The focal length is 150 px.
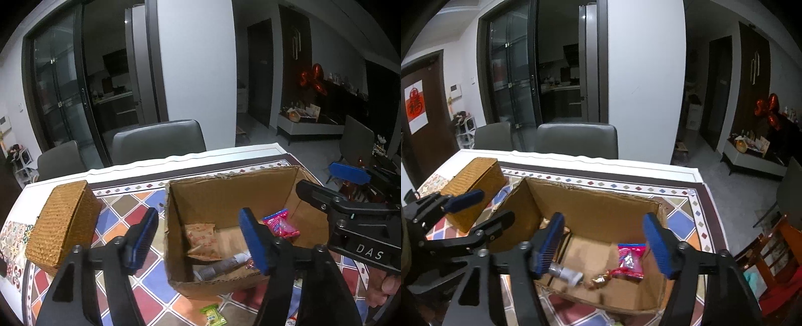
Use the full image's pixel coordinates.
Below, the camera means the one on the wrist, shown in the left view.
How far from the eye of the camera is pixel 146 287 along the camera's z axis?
8.37 inches

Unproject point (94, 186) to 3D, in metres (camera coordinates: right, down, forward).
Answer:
(-0.371, 0.055, 0.455)

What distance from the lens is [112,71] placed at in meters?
2.432

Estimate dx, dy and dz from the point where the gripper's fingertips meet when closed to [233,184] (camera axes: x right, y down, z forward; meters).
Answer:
(0.054, -0.014, 0.102)

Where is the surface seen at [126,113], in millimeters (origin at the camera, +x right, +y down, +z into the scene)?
(-1503, -1191, 2797)

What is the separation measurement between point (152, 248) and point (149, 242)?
0.231 metres

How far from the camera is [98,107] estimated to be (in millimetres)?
2567

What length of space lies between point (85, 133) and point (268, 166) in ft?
5.615

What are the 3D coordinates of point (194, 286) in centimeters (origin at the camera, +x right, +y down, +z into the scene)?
(-0.4, 10.4, 11.0)

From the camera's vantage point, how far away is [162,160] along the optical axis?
0.544 meters

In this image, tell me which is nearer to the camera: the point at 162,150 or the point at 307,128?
the point at 162,150

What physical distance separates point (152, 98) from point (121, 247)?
1.329m

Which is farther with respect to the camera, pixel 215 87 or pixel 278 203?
pixel 215 87

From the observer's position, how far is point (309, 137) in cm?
209.2

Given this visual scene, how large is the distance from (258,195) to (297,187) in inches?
5.36

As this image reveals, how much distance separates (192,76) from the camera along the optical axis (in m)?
1.031

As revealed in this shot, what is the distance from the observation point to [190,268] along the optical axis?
23.9 centimetres

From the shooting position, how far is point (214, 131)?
1347 mm

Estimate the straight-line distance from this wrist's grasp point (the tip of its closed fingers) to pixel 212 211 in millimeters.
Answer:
143

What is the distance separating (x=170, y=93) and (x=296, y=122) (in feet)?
5.770

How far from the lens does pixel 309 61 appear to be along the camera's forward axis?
4.952 ft

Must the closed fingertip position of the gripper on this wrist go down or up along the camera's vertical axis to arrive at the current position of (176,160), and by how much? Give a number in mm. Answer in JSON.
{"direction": "up", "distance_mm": 69}

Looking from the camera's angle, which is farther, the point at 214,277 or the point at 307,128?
the point at 307,128

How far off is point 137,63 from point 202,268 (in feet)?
4.824

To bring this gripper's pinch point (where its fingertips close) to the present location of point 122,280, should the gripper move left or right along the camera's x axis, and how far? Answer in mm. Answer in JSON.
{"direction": "left", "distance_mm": 34}

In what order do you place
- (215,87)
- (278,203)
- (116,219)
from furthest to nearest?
1. (215,87)
2. (116,219)
3. (278,203)

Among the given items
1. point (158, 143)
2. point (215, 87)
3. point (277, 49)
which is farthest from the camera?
point (277, 49)
